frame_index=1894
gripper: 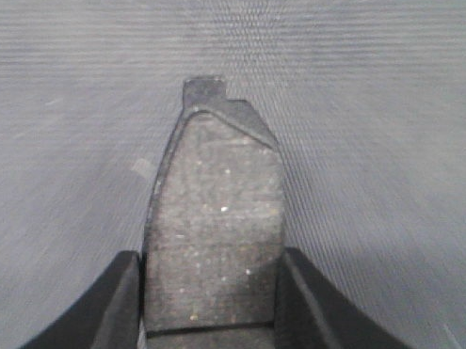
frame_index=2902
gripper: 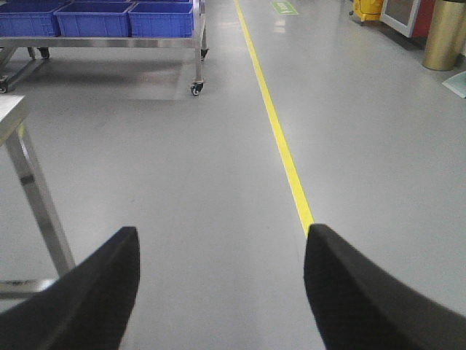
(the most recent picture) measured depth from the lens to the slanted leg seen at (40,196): 33.6 inches
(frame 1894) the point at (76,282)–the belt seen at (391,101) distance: 5.3 inches
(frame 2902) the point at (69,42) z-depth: 93.6 inches
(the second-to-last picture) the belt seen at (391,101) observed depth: 6.7 inches
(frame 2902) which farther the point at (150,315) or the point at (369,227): the point at (369,227)
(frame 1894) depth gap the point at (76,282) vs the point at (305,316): 3.3 inches
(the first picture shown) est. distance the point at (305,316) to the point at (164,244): 1.4 inches
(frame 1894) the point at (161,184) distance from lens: 4.4 inches
